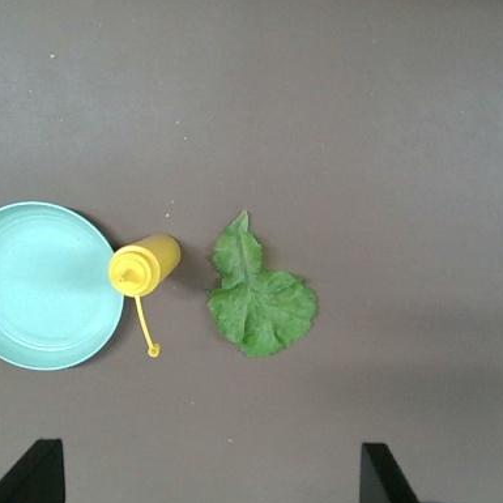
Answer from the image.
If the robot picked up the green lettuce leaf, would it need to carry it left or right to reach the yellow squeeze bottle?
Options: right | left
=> left
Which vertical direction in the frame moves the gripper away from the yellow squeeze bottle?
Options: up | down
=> down
